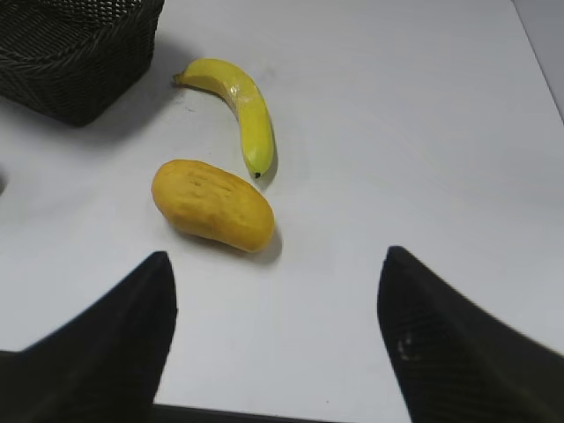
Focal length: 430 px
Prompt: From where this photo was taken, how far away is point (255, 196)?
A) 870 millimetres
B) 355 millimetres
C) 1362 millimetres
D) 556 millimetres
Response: B

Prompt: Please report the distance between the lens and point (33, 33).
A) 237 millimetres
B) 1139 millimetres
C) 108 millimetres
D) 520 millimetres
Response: D

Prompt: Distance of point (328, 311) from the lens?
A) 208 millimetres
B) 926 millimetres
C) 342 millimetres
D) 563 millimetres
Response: C

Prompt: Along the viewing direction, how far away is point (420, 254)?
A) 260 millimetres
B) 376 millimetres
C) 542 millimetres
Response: B

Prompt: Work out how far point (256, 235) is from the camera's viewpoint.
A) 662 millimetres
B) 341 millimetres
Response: B

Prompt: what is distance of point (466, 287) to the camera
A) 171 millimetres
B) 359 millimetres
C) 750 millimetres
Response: B

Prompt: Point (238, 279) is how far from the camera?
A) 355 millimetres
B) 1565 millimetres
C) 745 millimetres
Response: A

